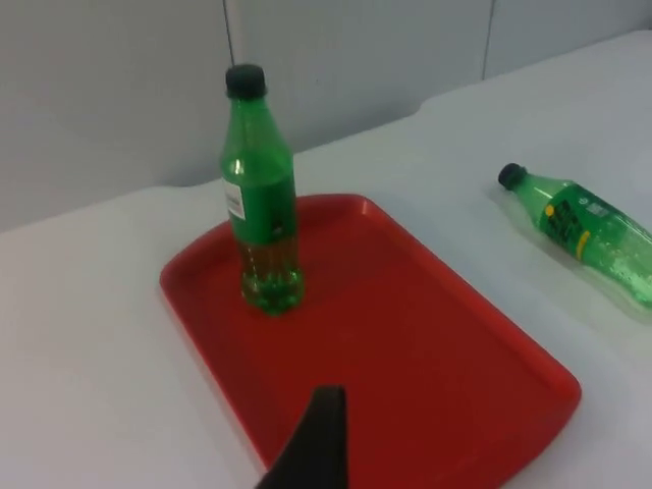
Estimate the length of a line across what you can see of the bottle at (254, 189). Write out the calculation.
Real span ≈ 5.6 cm
Edge pixels: (225, 192), (293, 186)
Span in pixels = sqrt((293 - 225)^2 + (192 - 186)^2) = 68 px
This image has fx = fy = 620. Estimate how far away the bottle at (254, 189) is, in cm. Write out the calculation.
Distance = focal length * real span / span in pixels = 620 * 5.6 / 68 = 51.1 cm
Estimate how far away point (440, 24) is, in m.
0.874
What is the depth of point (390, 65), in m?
0.869
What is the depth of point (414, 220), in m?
0.722
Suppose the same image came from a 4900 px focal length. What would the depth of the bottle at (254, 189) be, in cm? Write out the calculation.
Distance = focal length * real span / span in pixels = 4900 * 5.6 / 68 = 403.5 cm
